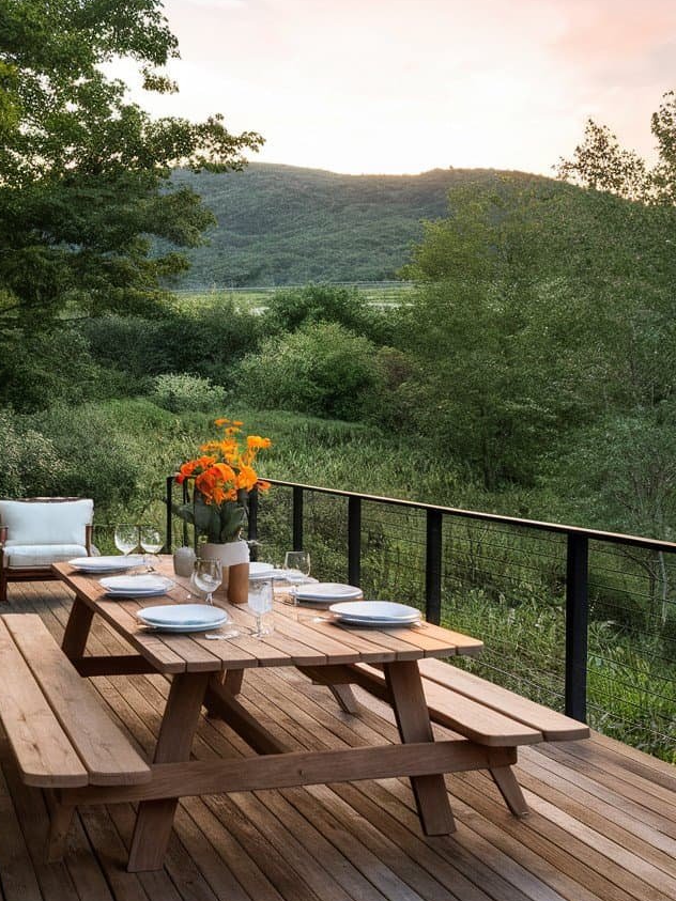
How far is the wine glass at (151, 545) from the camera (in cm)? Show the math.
Endpoints: (151, 525), (151, 570)
True size ≈ 19.4 cm
Size in the image = 570 − 525 = 45 px
Focal length ≈ 1020 px
Distance = focal length × true size ÷ size in the image = 1020 × 19.4 ÷ 45 = 439.7 cm
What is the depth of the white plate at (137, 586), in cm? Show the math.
Endpoints: (102, 588), (174, 583)
True size ≈ 26.9 cm
Size in the image = √((174 − 102)² + (588 − 583)²) = 72 px
Distance = focal length × true size ÷ size in the image = 1020 × 26.9 ÷ 72 = 381.1 cm
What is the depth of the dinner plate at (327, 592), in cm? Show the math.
Endpoints: (293, 593), (362, 595)
True size ≈ 24.9 cm
Size in the image = √((362 − 293)² + (595 − 593)²) = 69 px
Distance = focal length × true size ÷ size in the image = 1020 × 24.9 ÷ 69 = 368.1 cm
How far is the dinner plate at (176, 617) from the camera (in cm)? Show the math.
Endpoints: (136, 617), (228, 617)
True size ≈ 28.7 cm
Size in the image = 228 − 136 = 92 px
Distance = focal length × true size ÷ size in the image = 1020 × 28.7 ÷ 92 = 318.2 cm
